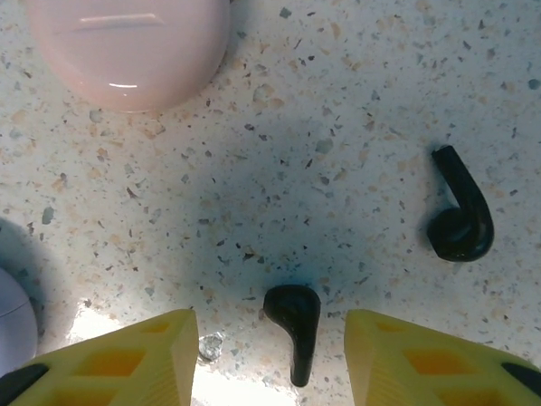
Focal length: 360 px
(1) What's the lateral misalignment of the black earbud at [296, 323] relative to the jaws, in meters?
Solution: right by 0.007 m
